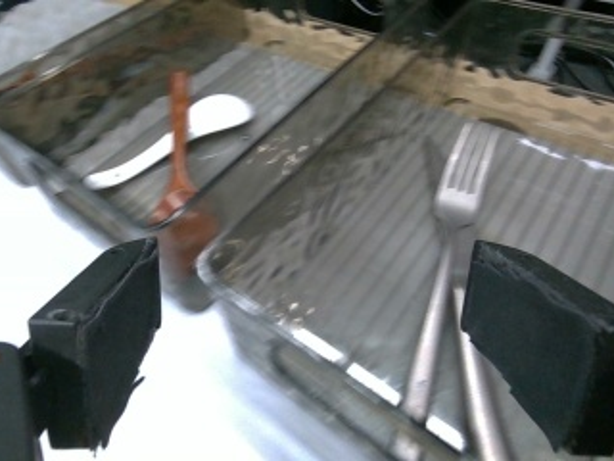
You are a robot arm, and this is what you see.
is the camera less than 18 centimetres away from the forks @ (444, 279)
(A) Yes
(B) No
(B)
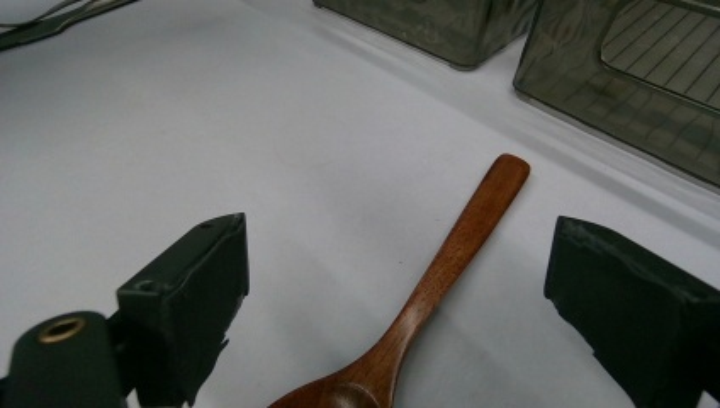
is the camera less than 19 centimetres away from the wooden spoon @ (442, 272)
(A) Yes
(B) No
(A)
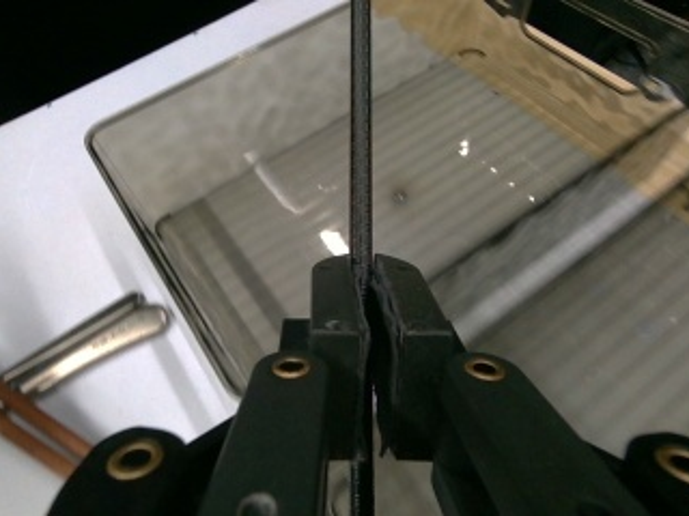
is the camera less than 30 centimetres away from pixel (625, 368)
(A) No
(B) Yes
(B)
